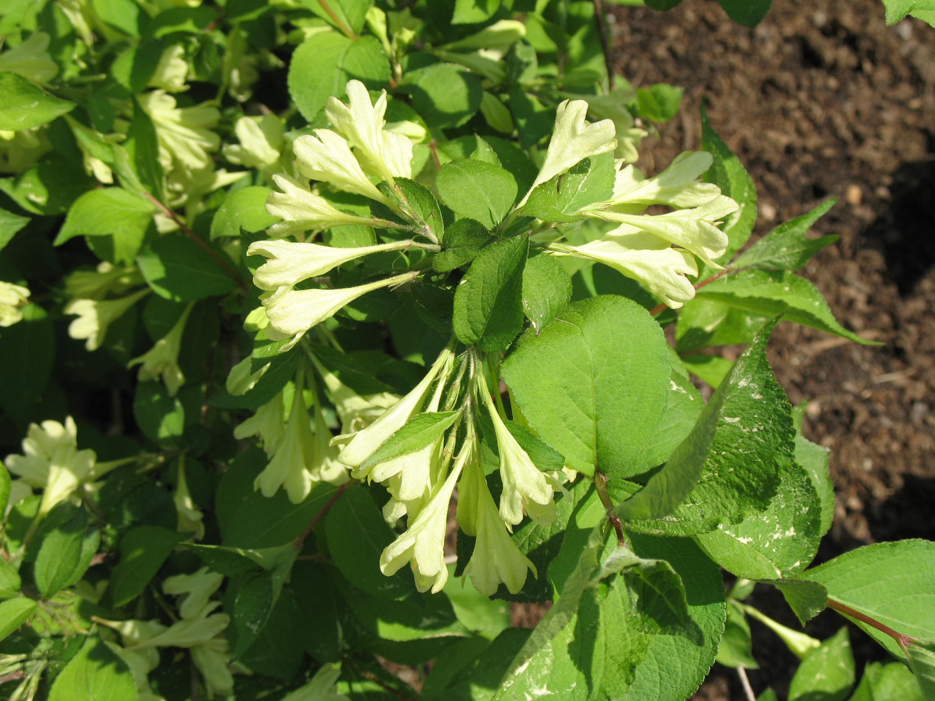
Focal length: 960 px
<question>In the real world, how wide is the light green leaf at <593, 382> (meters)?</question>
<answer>Probably around 0.038 m.</answer>
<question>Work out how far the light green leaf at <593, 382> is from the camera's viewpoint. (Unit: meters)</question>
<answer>Approximately 0.205 m.</answer>
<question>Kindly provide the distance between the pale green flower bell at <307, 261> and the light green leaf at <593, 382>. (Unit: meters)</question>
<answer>Just about 0.067 m.</answer>
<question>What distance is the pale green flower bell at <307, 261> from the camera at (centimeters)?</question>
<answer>It's roughly 20.7 cm from the lens.</answer>
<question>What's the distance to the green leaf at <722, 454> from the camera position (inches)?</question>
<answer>That's 7.7 in.</answer>
